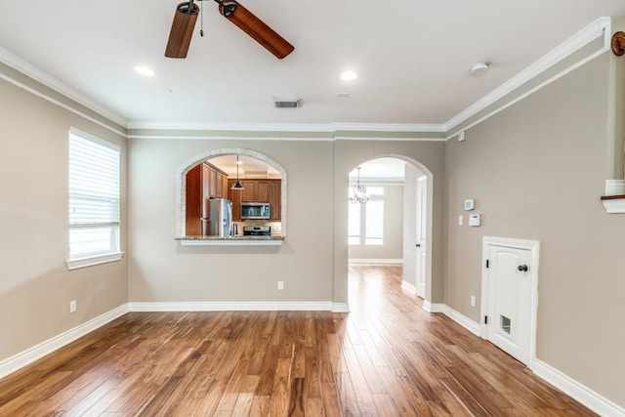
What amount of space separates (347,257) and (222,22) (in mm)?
3148

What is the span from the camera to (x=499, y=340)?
9.99 feet

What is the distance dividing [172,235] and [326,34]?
3.38m

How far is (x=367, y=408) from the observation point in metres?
2.06

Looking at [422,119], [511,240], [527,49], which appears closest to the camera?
[527,49]

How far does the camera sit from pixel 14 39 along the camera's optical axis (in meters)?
2.25

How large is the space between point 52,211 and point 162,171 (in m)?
1.46

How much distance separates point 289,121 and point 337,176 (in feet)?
3.33

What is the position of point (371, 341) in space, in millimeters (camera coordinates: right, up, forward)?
(645, -1450, 3205)

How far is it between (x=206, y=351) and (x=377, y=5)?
3276mm

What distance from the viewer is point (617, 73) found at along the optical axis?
2000mm

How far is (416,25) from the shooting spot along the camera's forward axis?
2059 millimetres

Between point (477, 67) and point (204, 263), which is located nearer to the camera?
point (477, 67)

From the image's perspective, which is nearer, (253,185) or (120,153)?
(120,153)

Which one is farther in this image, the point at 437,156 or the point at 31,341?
the point at 437,156

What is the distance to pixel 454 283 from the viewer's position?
3.95 meters

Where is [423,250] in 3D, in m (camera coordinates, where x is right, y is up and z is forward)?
(1.89, -0.72, 5.01)

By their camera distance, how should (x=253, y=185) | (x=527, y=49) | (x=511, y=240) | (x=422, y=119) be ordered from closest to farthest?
(x=527, y=49)
(x=511, y=240)
(x=422, y=119)
(x=253, y=185)

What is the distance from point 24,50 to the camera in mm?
2395

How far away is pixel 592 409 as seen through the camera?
205cm

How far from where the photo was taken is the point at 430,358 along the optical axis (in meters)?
2.81

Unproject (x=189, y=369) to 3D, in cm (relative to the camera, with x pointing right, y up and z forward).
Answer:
(-108, -142, 258)

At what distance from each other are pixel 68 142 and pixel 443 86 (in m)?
3.97
